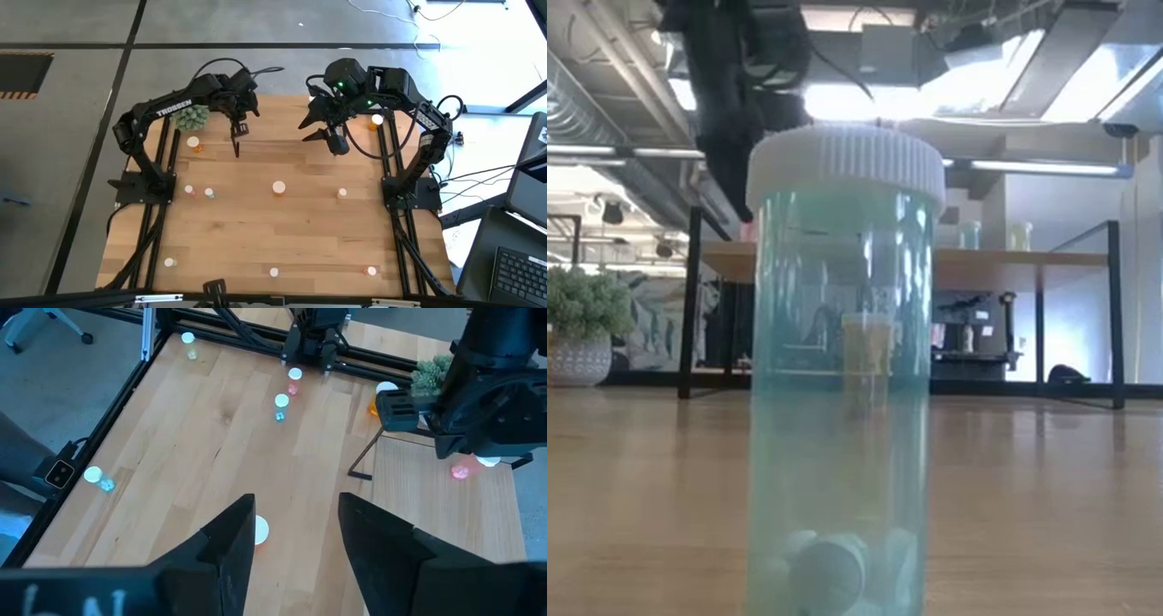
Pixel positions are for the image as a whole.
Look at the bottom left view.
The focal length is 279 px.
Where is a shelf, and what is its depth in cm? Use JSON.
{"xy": [427, 513], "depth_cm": 36.3}
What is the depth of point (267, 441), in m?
0.573
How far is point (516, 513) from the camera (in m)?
0.365
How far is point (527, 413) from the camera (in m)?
0.240
